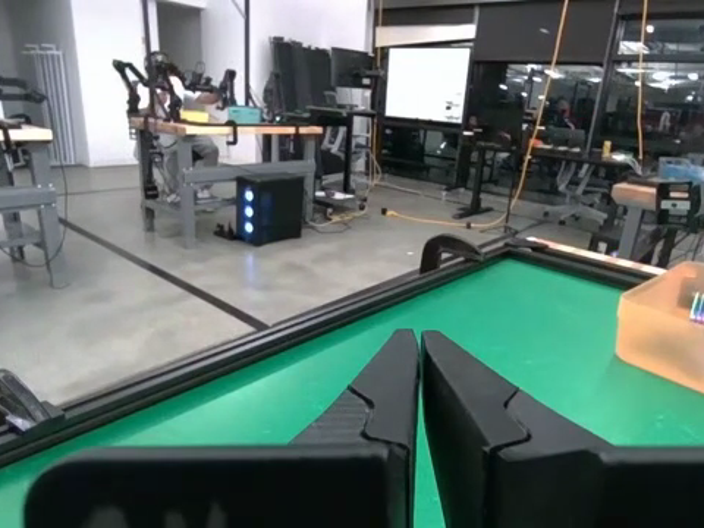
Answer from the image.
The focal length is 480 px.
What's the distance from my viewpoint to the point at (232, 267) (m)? 3.069
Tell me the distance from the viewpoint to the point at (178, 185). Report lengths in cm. 344.9
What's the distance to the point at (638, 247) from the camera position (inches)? 82.6
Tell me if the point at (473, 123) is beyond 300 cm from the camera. yes
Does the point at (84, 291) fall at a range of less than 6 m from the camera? yes
